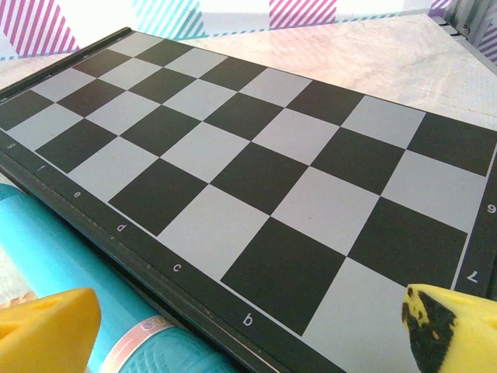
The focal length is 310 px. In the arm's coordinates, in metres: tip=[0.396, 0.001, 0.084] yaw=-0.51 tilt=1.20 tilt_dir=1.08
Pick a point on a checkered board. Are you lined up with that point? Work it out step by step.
Checkered board: at (256, 171)
Spot straight below the gripper: (254, 334)
Offset right in the image ≈ 0.003 m
Offset up in the image ≈ 0.084 m
Image right, in the arm's axes = (cos(yaw), sin(yaw)) = (cos(-0.51), sin(-0.51)) = (0.873, -0.488)
Image up, in the arm's axes = (-sin(yaw), cos(yaw)) = (0.488, 0.873)
Move = offset right × image right + offset up × image up = 0.003 × (0.873, -0.488) + 0.084 × (0.488, 0.873) = (0.044, 0.072) m
Goal = tip + move = (0.396, 0.001) + (0.044, 0.072) = (0.440, 0.073) m
Length of the move = √(0.044² + 0.072²) = 0.084 m
Lined up (within 0.02 m)? 0.084 ≥ 0.02, so no
